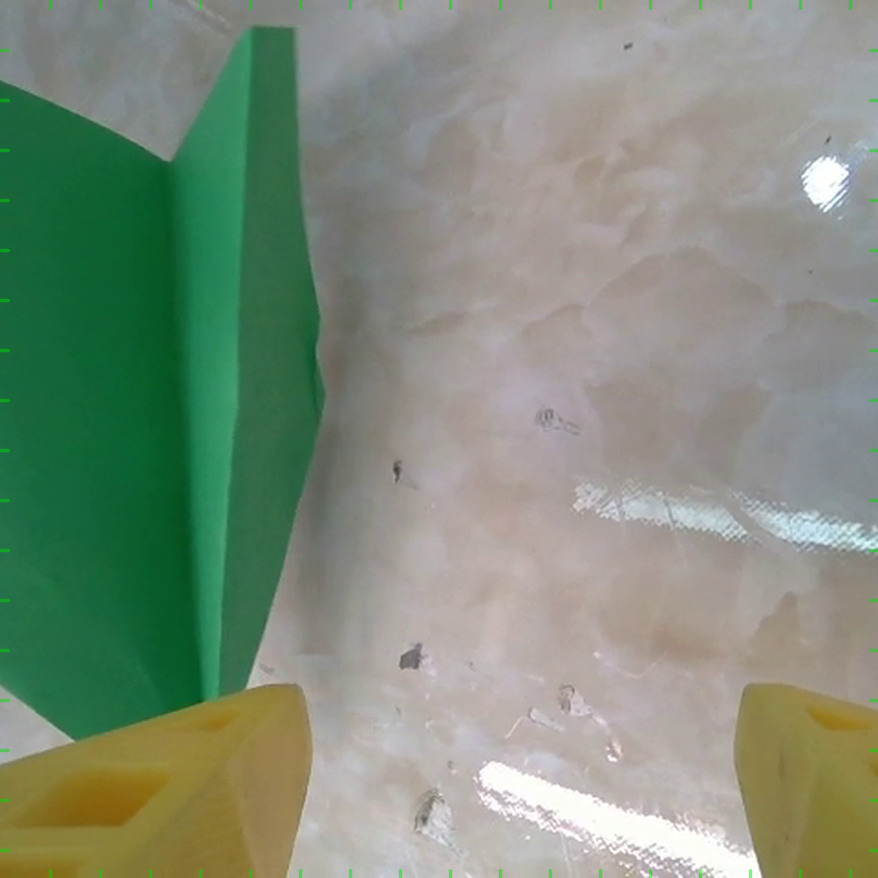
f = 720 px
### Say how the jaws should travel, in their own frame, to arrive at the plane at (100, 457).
0.090 m to the left, 0.004 m up, 0.068 m forward

